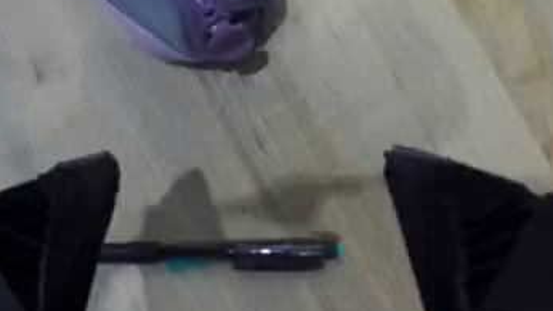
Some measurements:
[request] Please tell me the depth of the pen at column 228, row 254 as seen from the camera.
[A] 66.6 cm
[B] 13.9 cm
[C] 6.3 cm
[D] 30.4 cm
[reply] D
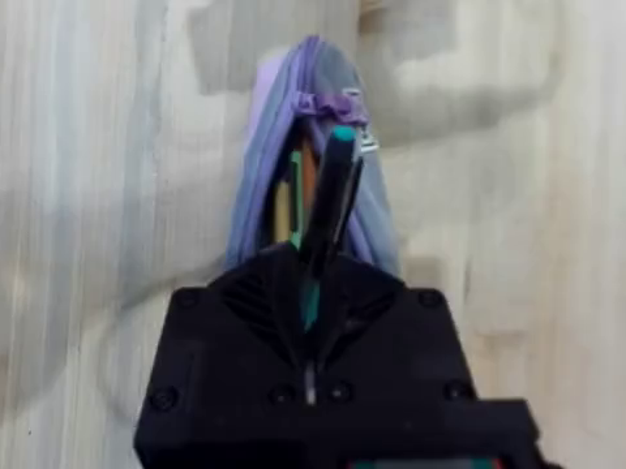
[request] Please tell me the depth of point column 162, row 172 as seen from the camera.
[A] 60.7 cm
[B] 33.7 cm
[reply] B
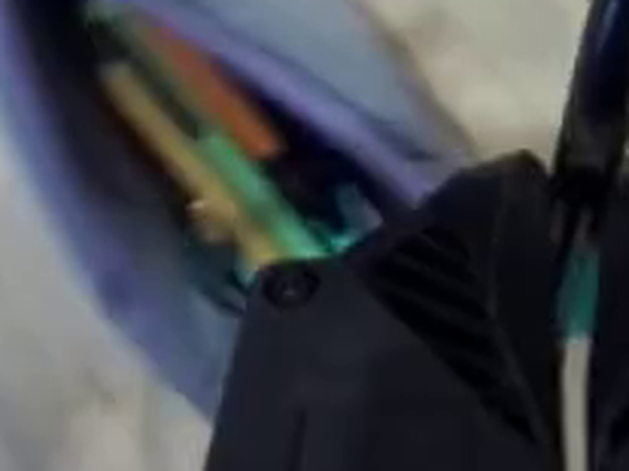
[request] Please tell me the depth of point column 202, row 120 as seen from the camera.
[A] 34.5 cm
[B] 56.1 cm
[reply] A
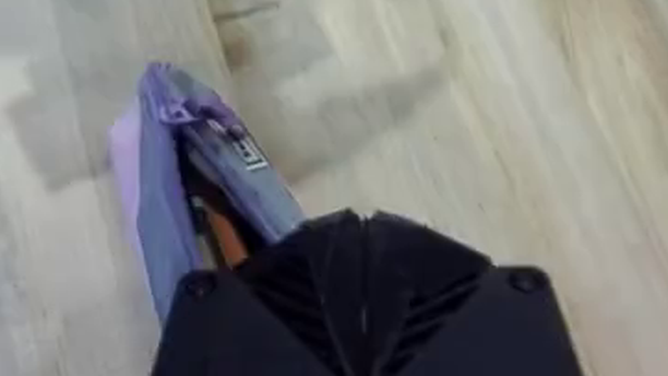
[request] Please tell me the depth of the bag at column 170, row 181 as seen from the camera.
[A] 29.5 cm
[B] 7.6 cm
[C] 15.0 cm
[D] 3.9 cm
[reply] A
